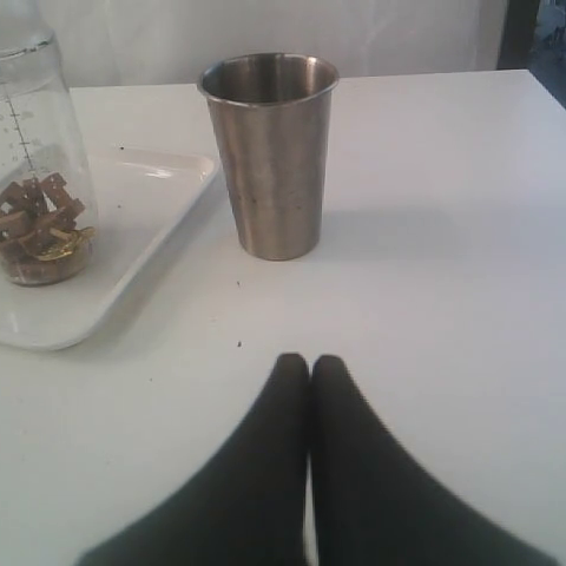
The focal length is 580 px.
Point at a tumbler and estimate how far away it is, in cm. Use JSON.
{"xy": [270, 155], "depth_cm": 34.9}
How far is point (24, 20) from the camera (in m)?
0.33
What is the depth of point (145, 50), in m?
0.72
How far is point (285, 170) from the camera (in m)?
0.36
